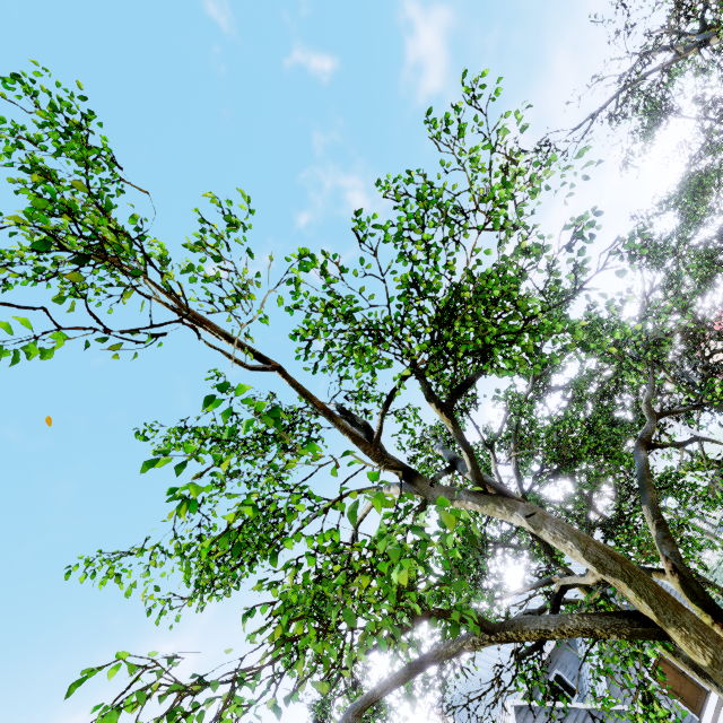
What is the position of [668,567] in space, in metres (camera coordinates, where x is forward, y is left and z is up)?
(4.78, -4.06, -2.73)

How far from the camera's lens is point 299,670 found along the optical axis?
8.31 ft

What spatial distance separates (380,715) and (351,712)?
21053 mm

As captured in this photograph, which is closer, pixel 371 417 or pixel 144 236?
pixel 144 236

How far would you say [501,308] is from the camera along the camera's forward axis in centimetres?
586

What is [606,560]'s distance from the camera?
15.1 feet

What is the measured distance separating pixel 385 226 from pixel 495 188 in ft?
5.18

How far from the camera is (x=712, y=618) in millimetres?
4289

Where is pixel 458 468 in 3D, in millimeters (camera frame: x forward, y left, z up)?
(7184, -1919, -2121)

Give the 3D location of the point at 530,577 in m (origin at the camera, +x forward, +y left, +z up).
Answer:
(29.30, -13.69, -17.53)

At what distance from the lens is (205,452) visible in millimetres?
7117

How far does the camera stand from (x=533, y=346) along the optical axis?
18.4 feet

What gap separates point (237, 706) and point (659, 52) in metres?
51.7

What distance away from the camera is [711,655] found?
3.81m

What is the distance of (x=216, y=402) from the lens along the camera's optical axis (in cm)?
221

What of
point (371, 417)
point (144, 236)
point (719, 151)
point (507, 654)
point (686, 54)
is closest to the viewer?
point (144, 236)

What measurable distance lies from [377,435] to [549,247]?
4400 millimetres

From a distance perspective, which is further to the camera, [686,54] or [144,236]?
[686,54]

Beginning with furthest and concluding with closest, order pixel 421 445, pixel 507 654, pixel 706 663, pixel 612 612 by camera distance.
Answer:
pixel 507 654
pixel 421 445
pixel 612 612
pixel 706 663

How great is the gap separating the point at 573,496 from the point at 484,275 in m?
12.7

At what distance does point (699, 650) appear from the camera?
153 inches

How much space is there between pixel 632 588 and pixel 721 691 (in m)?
12.4

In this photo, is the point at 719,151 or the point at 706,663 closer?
the point at 706,663
